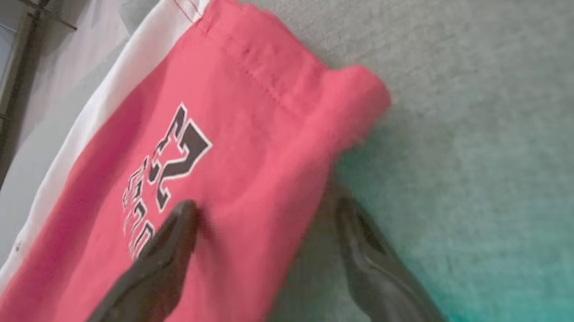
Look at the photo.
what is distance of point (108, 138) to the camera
16.2 centimetres.
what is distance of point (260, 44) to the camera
11.6 centimetres.
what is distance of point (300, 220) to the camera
8.8 centimetres.
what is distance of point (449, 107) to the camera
9.2 centimetres.
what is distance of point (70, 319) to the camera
15.1 centimetres.
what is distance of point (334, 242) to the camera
9.9 centimetres.
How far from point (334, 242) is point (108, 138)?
12.3 centimetres.
